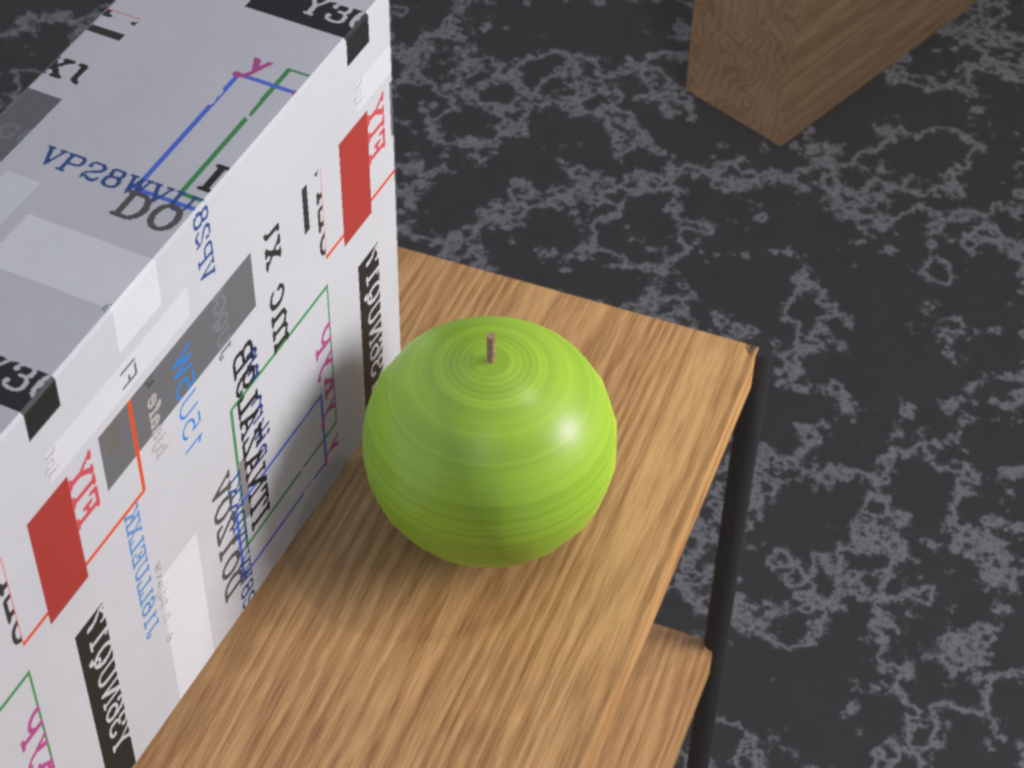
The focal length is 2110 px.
the surface at <526, 498> observed depth (cm):
59.1
viewer distance to the surface at <956, 361> (cm):
217.1
closest between the surface at <831, 472> and the surface at <404, 437>:
surface at <404, 437>
